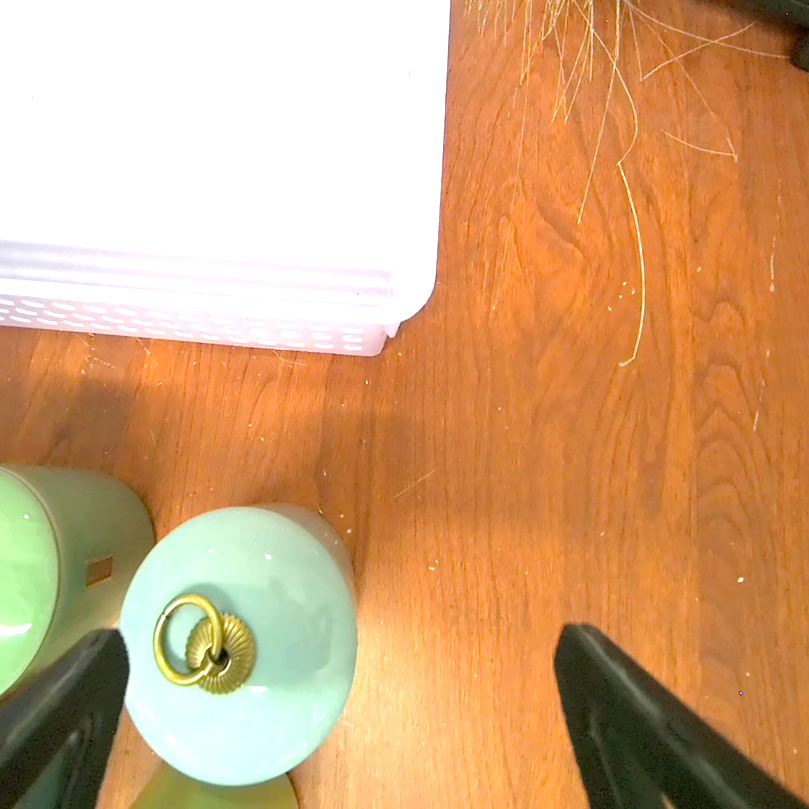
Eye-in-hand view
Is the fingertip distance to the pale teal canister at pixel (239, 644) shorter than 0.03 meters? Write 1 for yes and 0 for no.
0
